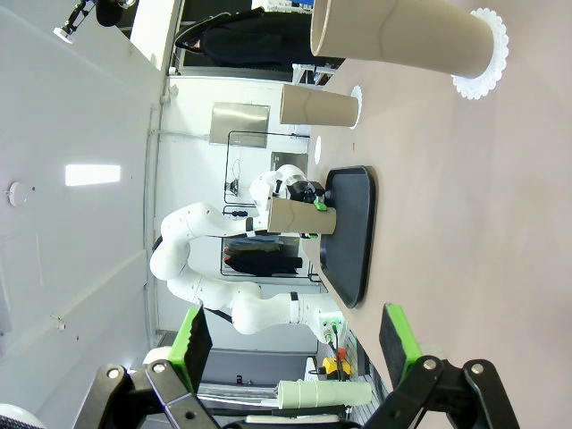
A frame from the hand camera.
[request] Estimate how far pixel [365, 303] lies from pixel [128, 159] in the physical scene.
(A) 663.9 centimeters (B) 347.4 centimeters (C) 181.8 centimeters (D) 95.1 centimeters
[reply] (B) 347.4 centimeters
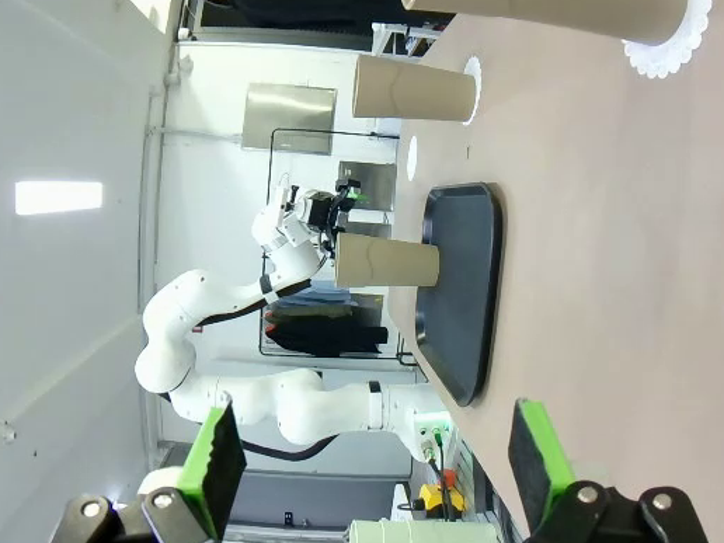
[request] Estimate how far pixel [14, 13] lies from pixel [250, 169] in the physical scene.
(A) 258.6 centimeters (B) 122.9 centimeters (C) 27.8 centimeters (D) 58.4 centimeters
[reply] (A) 258.6 centimeters
